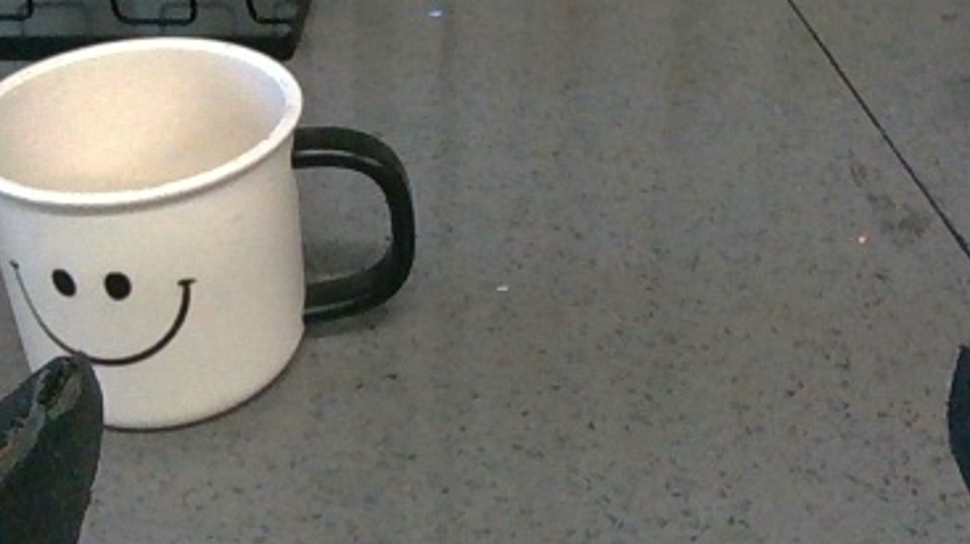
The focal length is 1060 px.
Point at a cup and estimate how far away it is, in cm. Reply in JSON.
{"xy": [133, 165], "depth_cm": 34.5}
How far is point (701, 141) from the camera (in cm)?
44.7
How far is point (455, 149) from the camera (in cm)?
44.3
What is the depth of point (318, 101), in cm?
48.2
